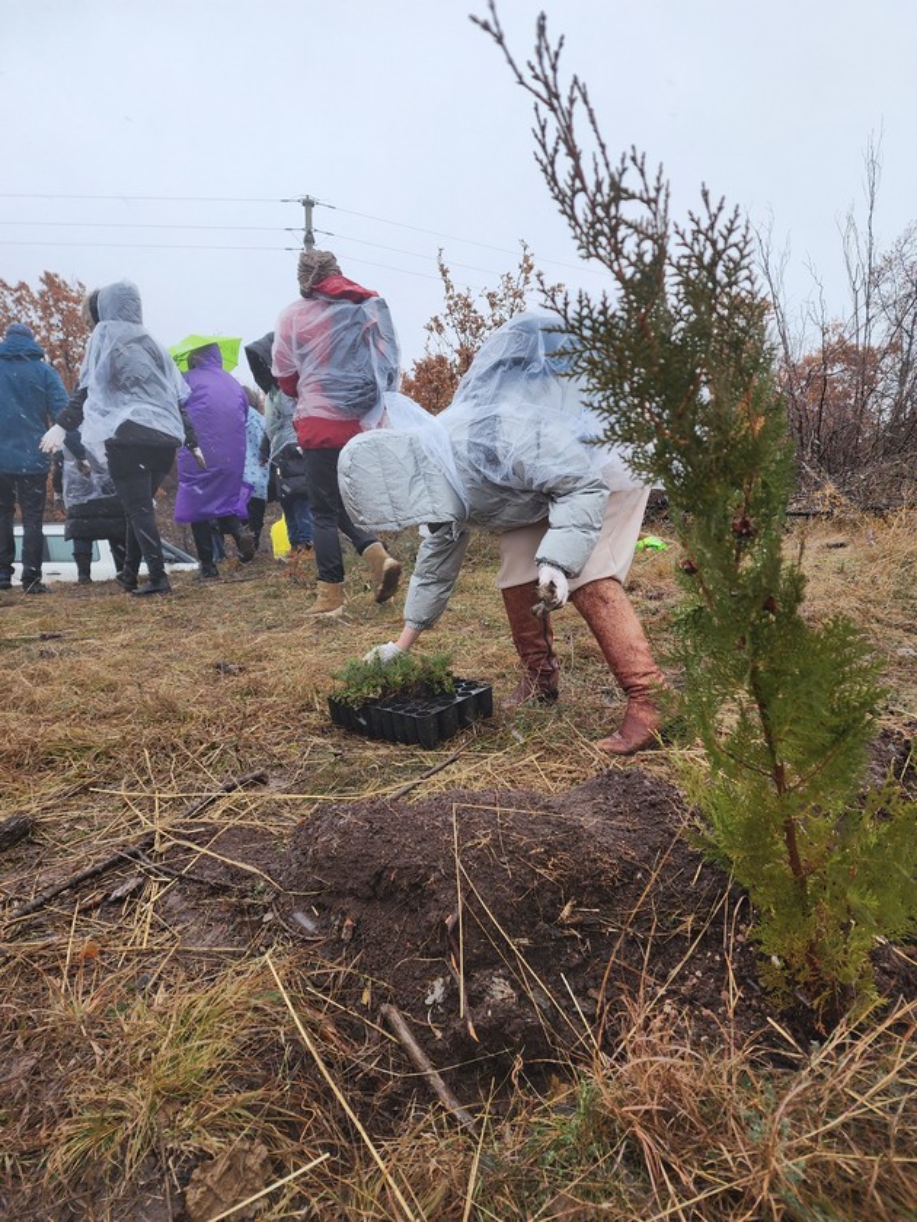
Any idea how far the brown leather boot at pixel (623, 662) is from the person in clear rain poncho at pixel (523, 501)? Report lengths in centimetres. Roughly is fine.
roughly 45cm
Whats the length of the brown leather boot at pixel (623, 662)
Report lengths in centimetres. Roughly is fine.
About 40cm.
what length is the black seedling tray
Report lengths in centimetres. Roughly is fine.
Maybe 39cm.
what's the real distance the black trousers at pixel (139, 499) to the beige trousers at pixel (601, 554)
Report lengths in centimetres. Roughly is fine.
About 306cm apart.
